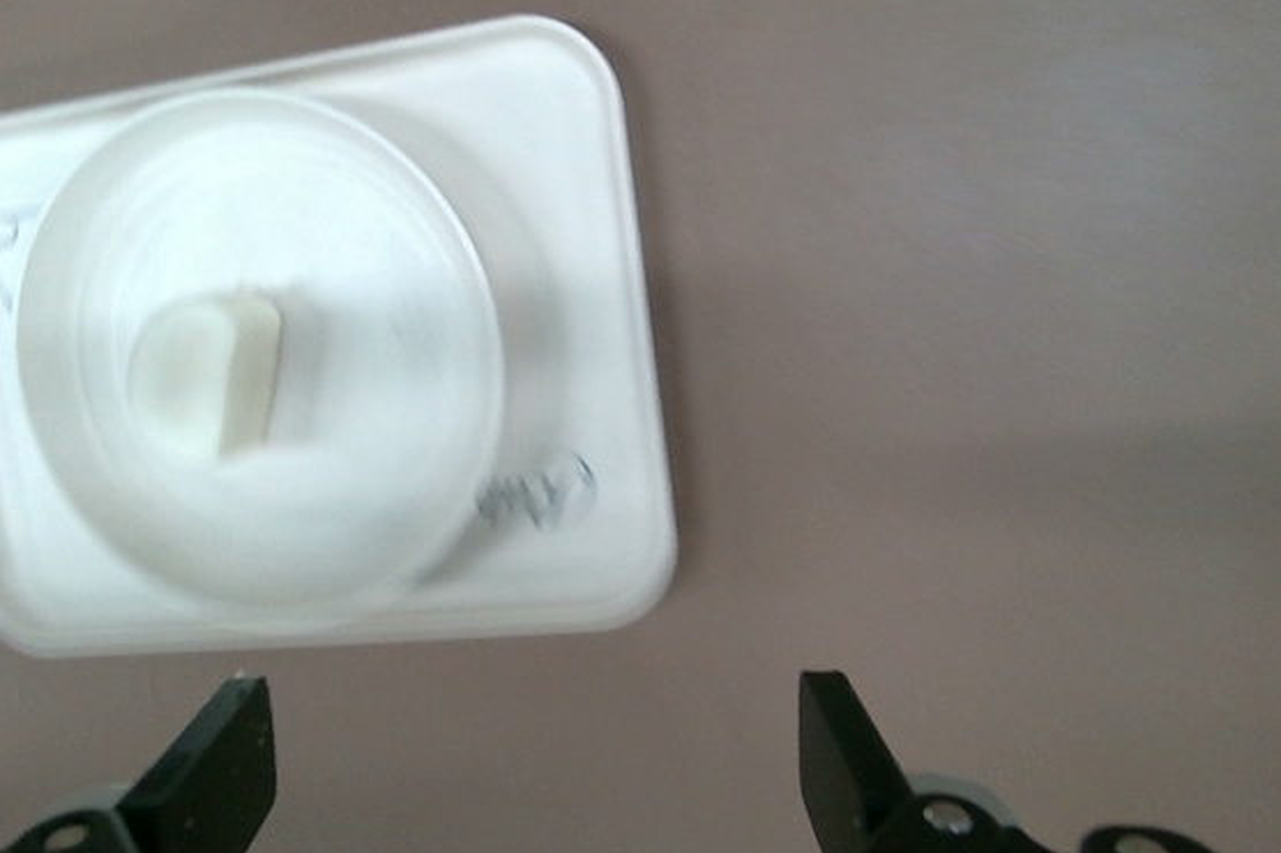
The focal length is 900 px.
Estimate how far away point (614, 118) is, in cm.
30.8
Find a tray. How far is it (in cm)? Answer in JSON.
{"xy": [570, 111], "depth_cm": 31.3}
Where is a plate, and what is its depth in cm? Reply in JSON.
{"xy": [385, 503], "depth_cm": 35.1}
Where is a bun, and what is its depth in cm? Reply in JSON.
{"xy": [210, 370], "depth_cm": 31.3}
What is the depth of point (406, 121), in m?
0.326
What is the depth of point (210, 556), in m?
0.370
